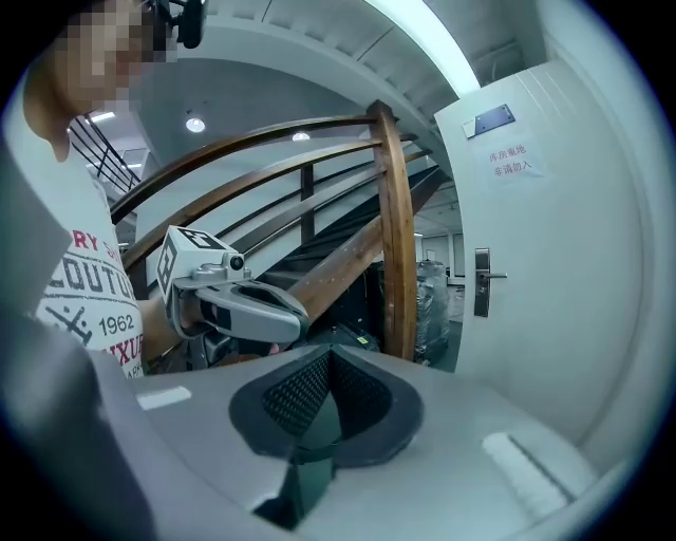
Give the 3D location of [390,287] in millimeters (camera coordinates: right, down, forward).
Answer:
(343, 128, 1007)

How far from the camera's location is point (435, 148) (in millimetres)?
1383

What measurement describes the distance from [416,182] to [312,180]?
1.42 metres

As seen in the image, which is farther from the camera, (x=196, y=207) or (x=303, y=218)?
(x=303, y=218)

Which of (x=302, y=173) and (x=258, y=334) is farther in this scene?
(x=302, y=173)

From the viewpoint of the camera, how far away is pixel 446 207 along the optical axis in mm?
2938

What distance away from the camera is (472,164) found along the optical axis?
1.923 feet

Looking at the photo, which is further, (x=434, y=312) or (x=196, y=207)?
(x=434, y=312)

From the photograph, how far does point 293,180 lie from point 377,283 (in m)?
1.79

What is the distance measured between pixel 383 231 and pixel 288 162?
27.30 inches

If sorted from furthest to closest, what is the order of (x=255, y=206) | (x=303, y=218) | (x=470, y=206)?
(x=303, y=218)
(x=255, y=206)
(x=470, y=206)

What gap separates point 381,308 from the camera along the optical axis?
1616mm

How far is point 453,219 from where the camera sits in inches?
111.45

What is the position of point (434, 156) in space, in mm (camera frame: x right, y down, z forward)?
(1173, -1347, 1525)

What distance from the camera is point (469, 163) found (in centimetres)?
59.9

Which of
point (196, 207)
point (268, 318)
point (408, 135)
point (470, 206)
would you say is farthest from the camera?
point (408, 135)

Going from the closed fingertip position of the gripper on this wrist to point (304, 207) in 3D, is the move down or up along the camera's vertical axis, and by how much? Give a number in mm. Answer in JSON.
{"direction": "up", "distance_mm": 332}

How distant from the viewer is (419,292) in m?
1.37

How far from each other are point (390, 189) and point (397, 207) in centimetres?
13.7

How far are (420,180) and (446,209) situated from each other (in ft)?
6.87

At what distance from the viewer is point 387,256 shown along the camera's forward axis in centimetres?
101.3

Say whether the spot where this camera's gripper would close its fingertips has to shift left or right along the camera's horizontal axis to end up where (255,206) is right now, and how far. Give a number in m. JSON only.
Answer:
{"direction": "left", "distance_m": 1.032}

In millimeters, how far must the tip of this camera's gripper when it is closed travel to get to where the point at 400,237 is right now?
922

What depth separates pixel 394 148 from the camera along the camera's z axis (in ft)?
2.90

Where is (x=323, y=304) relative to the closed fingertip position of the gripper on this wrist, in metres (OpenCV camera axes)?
(-0.065, 0.138, 0.714)

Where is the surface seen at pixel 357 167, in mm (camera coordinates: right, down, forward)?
(333, -1676, 2390)

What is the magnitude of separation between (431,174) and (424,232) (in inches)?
74.89
